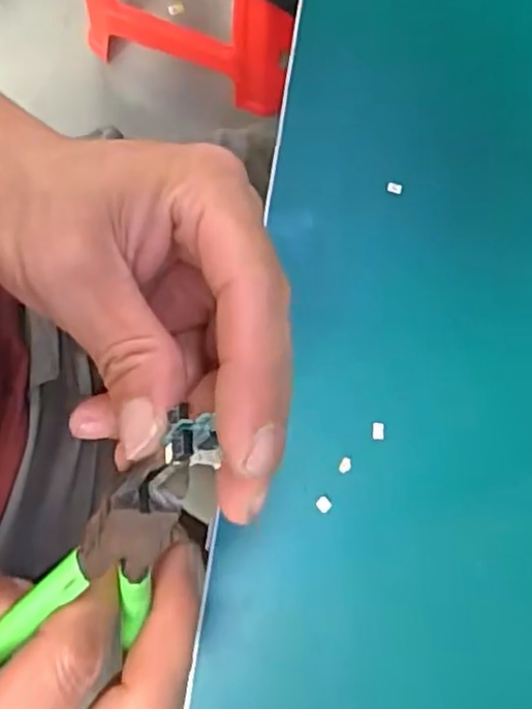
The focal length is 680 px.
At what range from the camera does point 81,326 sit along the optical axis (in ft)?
0.652

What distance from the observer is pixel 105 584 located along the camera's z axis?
8.71 inches

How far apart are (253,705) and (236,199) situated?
23.6 centimetres

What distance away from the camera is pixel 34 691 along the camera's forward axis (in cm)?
20.1

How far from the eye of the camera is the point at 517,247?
343 millimetres

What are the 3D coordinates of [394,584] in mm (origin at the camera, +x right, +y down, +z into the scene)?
(58, 97, 340)

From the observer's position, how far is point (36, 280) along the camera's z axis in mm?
198

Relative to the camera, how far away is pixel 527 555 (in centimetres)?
33.9

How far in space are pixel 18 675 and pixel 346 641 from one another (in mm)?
173

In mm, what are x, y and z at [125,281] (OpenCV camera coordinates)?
(-42, -23, 200)

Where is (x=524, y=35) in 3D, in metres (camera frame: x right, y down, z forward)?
(0.146, -0.180, 0.352)

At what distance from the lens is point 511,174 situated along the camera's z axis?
344 mm

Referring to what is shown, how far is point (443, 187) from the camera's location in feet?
1.164

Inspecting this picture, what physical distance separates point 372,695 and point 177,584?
141 mm

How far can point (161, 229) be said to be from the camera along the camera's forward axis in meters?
0.198
